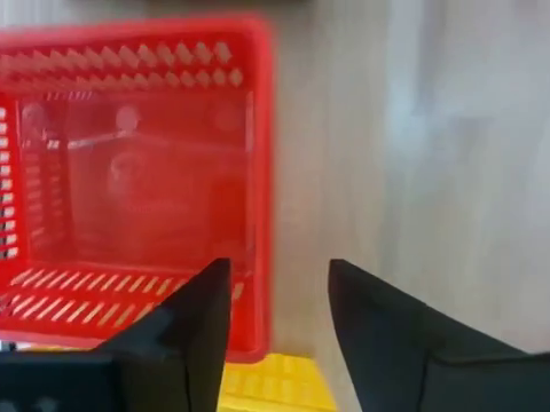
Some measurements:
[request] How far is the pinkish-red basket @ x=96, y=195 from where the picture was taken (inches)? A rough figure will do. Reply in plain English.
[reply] Around 10 inches.
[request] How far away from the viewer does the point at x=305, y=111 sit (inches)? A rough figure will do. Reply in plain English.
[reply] Its depth is about 9 inches.
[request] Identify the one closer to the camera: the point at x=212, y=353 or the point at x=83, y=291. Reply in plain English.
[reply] I'd say the point at x=212, y=353.
